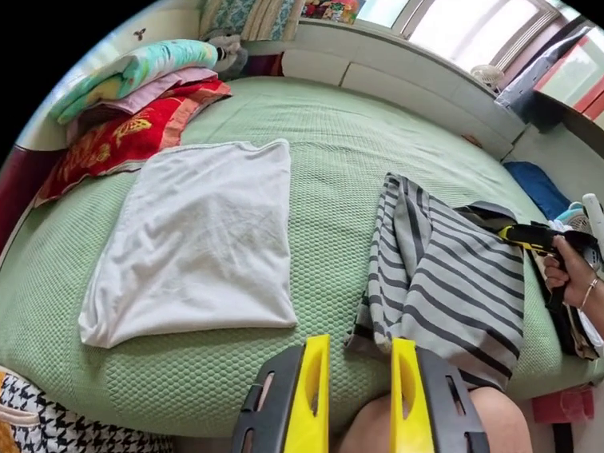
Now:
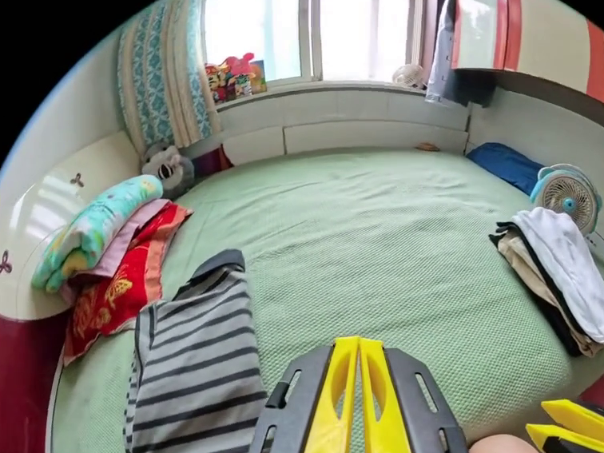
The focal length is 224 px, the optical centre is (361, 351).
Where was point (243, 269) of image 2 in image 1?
[291, 147]
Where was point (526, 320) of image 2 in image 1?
[538, 306]
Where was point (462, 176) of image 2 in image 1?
[498, 176]
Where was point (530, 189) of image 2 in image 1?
[551, 215]
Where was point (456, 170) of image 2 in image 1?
[494, 169]
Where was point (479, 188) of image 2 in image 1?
[511, 193]
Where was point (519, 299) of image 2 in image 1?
[534, 287]
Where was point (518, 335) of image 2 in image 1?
[531, 313]
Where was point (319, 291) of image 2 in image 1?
[373, 194]
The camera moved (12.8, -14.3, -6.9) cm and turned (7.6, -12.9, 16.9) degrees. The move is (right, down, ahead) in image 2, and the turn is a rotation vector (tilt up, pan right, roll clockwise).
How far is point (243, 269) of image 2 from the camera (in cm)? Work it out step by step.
Match in image 1: (291, 147)
Lens distortion: too large to triangulate
Depth: about 52.9 cm
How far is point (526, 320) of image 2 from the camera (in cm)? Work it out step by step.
Match in image 1: (538, 306)
Lens distortion: too large to triangulate
Depth: about 48.7 cm
